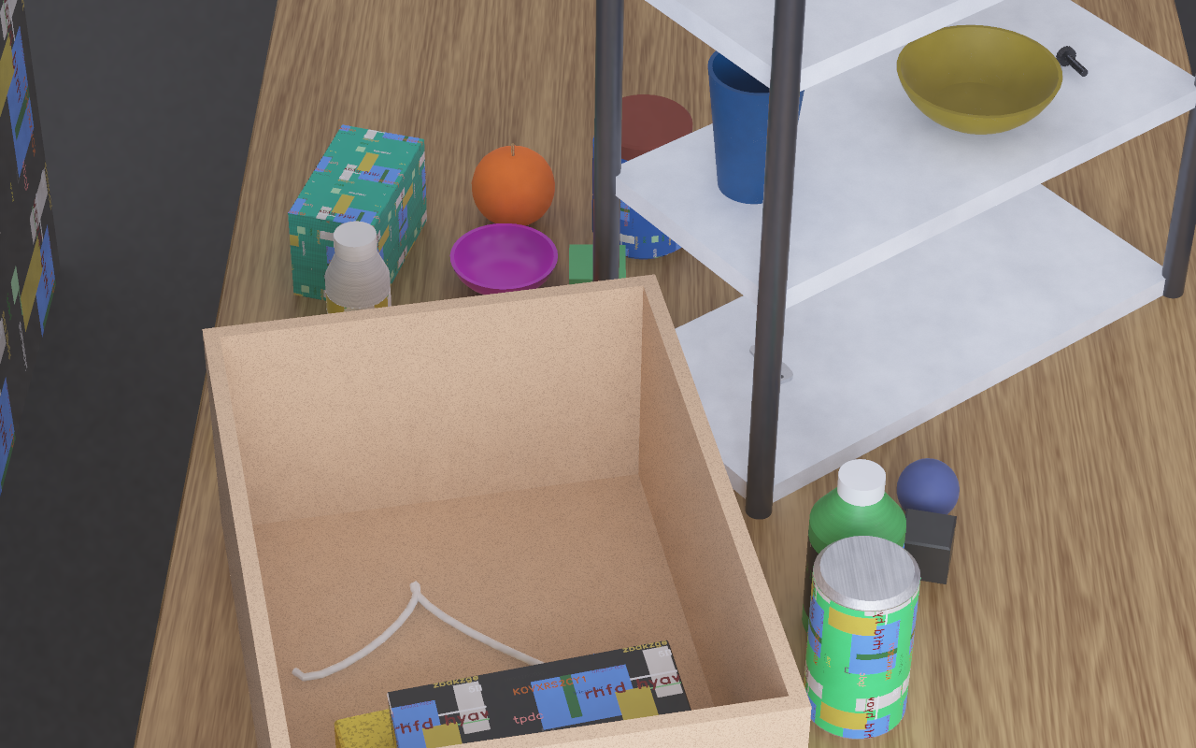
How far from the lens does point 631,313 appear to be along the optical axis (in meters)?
1.932

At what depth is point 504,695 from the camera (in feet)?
5.764

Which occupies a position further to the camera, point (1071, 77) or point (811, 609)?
point (1071, 77)

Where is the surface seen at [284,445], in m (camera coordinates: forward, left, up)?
(1.943, 0.209, -0.048)

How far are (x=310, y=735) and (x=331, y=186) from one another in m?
0.487

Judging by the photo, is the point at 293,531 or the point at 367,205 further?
the point at 367,205

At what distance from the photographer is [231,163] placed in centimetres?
332.9

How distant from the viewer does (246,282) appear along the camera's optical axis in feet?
7.188

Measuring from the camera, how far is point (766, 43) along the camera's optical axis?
5.907ft

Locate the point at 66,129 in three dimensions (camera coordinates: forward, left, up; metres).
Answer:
(3.377, 0.617, 0.284)

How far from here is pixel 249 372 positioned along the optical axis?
1.897m

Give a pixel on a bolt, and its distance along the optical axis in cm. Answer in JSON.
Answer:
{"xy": [1069, 58], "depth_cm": 208.2}

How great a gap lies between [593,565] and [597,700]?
0.714 feet

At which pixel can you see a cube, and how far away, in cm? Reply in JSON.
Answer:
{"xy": [931, 543], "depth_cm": 192.9}

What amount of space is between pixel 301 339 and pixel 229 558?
0.155 meters

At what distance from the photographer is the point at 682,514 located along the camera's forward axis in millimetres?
1882

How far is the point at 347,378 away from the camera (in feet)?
6.289

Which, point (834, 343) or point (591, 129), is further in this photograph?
point (591, 129)

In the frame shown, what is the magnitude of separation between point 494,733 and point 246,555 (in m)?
0.182
